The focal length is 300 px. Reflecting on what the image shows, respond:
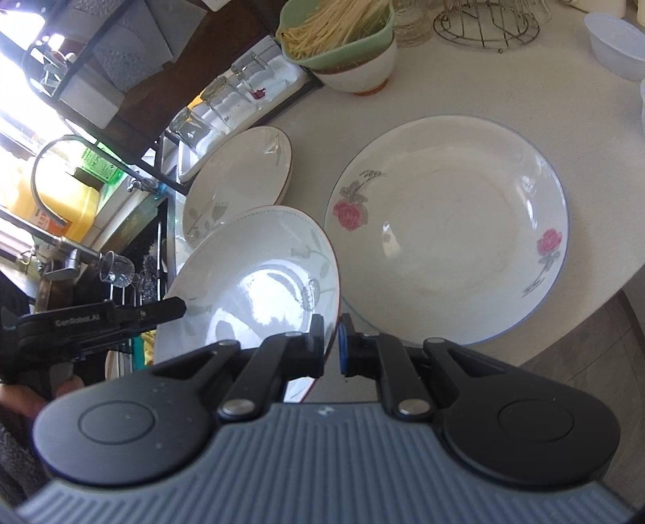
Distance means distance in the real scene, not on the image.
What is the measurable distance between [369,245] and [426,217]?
5.7 centimetres

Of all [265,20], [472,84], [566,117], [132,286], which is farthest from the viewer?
[132,286]

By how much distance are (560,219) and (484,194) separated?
76 millimetres

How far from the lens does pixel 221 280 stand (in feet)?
0.703

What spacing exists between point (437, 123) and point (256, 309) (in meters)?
0.220

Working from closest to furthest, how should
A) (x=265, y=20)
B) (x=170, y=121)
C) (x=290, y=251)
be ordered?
(x=290, y=251)
(x=265, y=20)
(x=170, y=121)

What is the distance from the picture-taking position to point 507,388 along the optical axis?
0.054 m

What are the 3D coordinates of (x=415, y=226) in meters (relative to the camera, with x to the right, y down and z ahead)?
(0.077, -0.018, 0.252)

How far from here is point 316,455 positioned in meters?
0.042

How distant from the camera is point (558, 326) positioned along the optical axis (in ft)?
0.551

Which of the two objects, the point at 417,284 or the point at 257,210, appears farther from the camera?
the point at 417,284

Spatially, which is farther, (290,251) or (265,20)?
(265,20)

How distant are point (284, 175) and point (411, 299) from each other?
199 mm

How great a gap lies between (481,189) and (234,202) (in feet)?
1.001

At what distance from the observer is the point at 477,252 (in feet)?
0.713

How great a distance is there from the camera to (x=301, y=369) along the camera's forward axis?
91 millimetres

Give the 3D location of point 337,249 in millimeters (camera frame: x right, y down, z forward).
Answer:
(9, 2, 260)

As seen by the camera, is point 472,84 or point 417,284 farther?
point 472,84

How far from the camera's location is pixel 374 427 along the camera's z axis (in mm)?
49

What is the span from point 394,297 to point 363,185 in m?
0.110

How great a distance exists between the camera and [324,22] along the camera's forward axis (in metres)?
0.264

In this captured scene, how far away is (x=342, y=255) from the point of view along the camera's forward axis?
0.258 meters

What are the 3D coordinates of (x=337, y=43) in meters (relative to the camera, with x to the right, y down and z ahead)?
(0.012, -0.227, 0.275)
